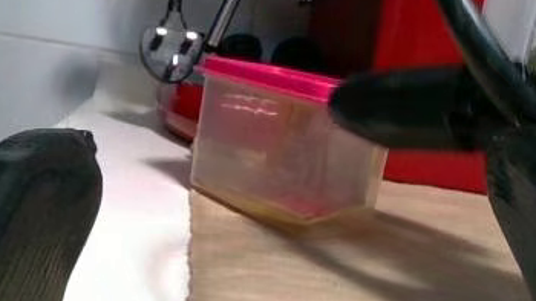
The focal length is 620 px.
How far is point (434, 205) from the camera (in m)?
0.38
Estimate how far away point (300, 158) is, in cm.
29.8
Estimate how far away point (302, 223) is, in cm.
28.8
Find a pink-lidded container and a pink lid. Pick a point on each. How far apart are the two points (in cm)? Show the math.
Pink-lidded container: pixel (274, 156), depth ≈ 30.4 cm
Pink lid: pixel (294, 83), depth ≈ 29.9 cm
Offset across the image ≈ 3.7 cm
Depth offset = 30.4 - 29.9 = 0.5 cm
Straight-line distance = sqrt(offset across the image^2 + depth offset^2) = sqrt(3.7^2 + 0.5^2) = 3.7 cm
